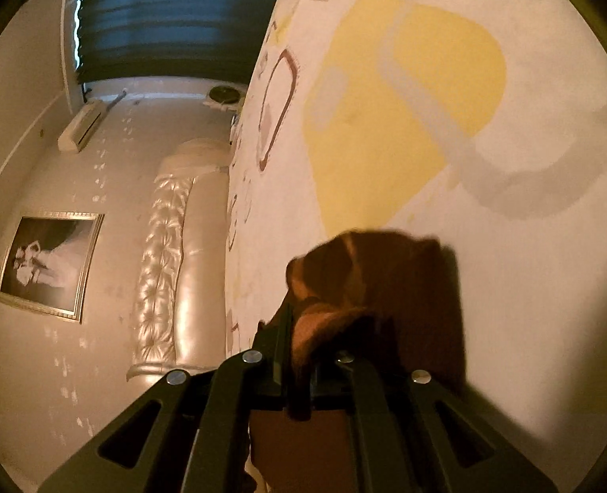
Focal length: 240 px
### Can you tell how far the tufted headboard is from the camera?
121.6cm

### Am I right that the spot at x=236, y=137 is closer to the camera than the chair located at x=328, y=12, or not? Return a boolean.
no chair in view

